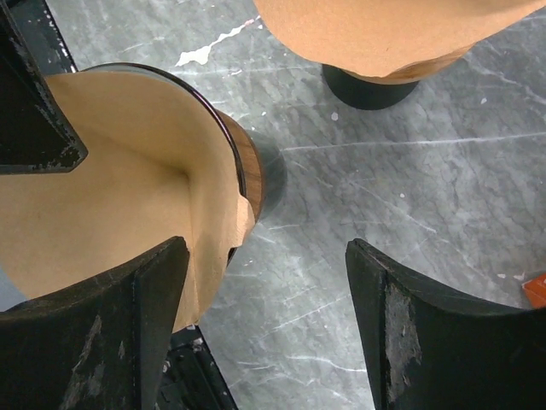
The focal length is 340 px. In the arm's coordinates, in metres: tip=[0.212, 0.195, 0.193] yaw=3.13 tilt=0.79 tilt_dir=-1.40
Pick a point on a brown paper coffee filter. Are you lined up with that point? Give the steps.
Brown paper coffee filter: at (156, 178)
Going straight down, the gripper lands at: (309, 199)
Offset right in the picture ≈ -0.070 m
Offset up in the picture ≈ 0.025 m
Picture right, in the arm's axes = (cos(yaw), sin(yaw)) = (cos(3.13), sin(3.13)) = (-1.000, 0.012)
Picture up, in the arm's axes = (-sin(yaw), cos(yaw)) = (-0.012, -1.000)
Move = offset right * picture right + offset up * picture up = -0.070 * (-1.000, 0.012) + 0.025 * (-0.012, -1.000) = (0.070, -0.026) m
Goal = tip + move = (0.212, 0.195) + (0.070, -0.026) = (0.282, 0.169) m
Length of the move = sqrt(0.070^2 + (-0.026)^2) = 0.075 m
Lined up (within 0.02 m)? 0.075 >= 0.02, so no
